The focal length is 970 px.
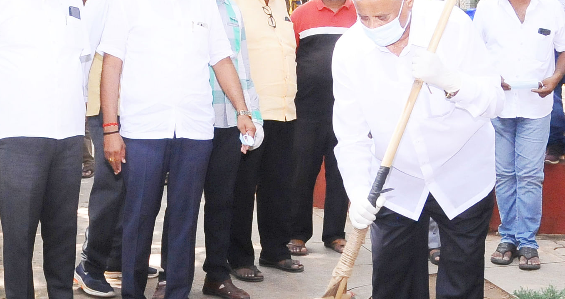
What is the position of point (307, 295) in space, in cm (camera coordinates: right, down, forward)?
(15, 88, 578)

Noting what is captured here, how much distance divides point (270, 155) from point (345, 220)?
1.24 metres

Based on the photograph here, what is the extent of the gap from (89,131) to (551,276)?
10.7ft

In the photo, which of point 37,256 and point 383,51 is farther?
point 37,256

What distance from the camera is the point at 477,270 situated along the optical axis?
3949mm

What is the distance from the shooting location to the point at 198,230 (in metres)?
7.73

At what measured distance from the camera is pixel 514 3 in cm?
631

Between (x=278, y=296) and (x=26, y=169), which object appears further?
(x=278, y=296)

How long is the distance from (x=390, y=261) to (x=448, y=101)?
69cm

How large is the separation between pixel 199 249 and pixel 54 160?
8.31ft

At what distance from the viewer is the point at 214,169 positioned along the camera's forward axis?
549cm

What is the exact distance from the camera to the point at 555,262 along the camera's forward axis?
653 cm

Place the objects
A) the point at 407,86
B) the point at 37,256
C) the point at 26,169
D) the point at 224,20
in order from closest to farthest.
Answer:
the point at 407,86
the point at 26,169
the point at 224,20
the point at 37,256

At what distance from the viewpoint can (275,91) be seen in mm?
6212

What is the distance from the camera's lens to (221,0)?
568cm

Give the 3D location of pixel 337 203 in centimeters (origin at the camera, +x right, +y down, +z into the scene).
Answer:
(38, 38, 672)

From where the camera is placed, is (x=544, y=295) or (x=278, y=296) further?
(x=278, y=296)

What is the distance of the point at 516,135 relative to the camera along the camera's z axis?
6.37 m

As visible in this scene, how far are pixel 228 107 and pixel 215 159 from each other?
1.00 ft

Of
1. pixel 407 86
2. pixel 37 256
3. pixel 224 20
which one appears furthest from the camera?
pixel 37 256

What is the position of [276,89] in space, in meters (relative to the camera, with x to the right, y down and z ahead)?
(-0.04, -0.39, 6.21)

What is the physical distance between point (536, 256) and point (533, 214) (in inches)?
10.6

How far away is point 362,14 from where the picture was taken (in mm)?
3757
